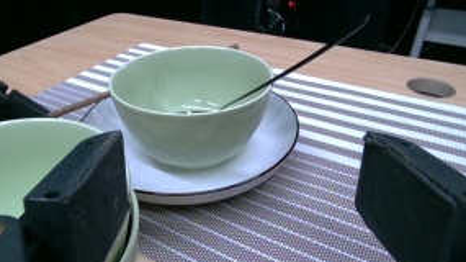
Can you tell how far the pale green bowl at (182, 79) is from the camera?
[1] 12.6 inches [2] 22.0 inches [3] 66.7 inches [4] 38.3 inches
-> 1
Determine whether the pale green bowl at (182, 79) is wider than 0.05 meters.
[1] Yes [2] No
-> 1
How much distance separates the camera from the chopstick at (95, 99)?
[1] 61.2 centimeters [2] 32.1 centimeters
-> 2
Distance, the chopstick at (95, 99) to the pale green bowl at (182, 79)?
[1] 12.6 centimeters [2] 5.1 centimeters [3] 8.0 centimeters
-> 3
